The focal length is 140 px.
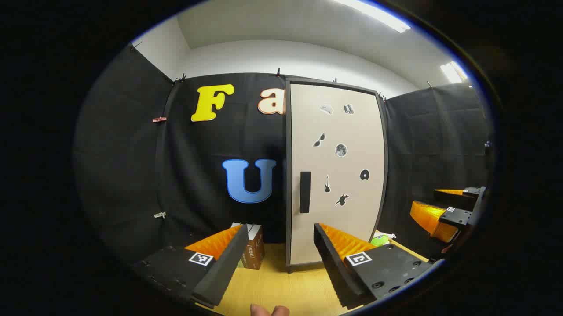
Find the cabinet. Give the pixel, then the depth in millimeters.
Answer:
(336, 173), 436 millimeters

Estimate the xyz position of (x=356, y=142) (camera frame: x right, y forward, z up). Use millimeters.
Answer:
(264, 438, 69)

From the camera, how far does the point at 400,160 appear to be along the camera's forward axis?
3.010ft

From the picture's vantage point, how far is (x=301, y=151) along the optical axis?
0.44m

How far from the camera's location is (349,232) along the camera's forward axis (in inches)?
17.10

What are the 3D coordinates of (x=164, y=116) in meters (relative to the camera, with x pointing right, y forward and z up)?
(-0.798, 0.672, 0.342)

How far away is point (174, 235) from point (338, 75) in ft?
6.45

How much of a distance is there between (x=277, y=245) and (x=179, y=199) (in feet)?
2.45

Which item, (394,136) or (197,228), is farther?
(394,136)

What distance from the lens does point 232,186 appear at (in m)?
0.84

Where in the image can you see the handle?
[305,192]

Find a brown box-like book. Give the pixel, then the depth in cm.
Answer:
(254,251), 50.4 cm

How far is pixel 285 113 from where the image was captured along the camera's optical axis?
44.6 centimetres

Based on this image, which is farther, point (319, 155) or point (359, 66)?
point (359, 66)

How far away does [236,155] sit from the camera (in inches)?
33.61

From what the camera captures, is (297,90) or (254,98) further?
(254,98)

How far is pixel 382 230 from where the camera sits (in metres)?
0.89

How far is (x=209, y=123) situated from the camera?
0.81m

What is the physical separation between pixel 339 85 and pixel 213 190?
94.5 centimetres

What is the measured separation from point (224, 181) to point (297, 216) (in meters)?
0.57
